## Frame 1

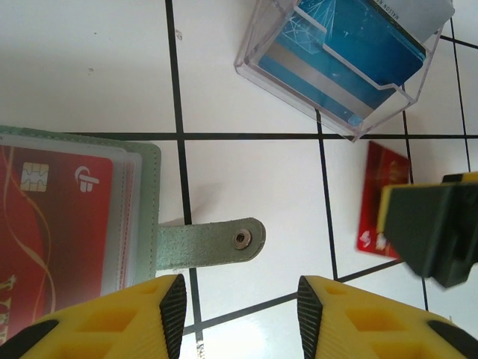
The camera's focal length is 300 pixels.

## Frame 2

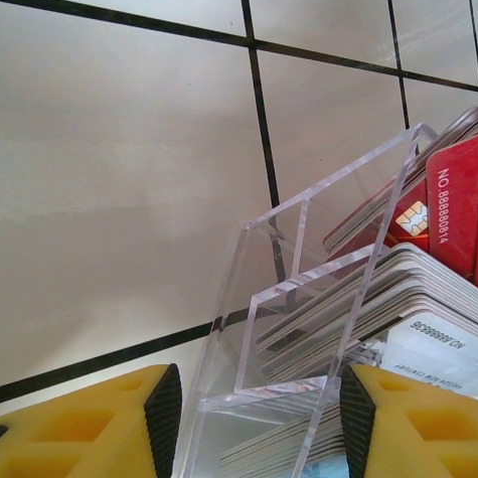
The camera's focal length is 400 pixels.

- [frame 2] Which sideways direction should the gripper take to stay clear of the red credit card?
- Left.
